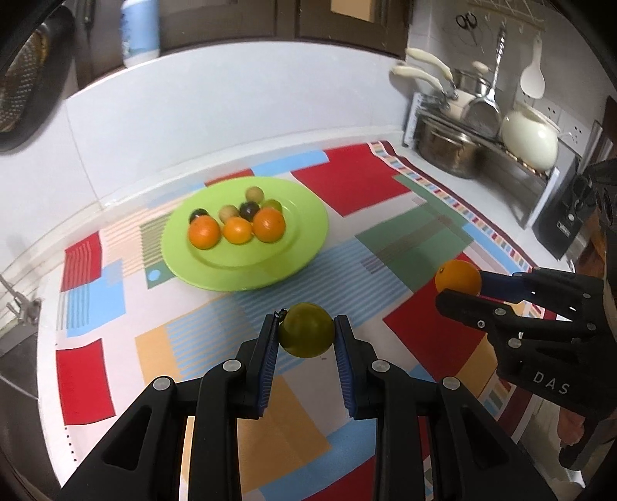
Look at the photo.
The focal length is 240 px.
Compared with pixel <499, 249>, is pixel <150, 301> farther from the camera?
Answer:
No
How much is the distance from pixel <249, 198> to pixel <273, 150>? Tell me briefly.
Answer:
Approximately 137 mm.
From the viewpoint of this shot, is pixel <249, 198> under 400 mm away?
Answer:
Yes
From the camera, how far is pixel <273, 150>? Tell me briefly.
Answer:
That's 394 mm.
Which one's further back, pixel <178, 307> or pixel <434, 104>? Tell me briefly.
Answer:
Pixel <434, 104> is further away.
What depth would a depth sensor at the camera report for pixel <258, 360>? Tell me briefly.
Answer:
Its depth is about 80 mm.
